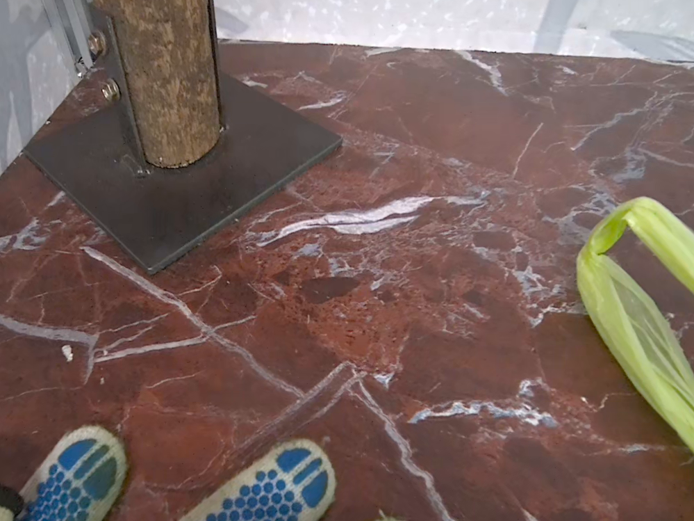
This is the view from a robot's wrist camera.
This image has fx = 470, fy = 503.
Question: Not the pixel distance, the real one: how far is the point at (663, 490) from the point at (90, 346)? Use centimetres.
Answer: 22.6 cm

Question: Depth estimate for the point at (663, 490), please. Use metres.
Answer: 0.174 m

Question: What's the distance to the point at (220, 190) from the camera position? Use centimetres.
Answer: 26.0 cm

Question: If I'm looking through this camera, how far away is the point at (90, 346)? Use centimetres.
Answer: 19.0 cm

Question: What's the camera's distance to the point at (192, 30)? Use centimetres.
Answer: 23.1 cm

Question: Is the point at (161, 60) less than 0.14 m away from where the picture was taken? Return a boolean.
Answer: false

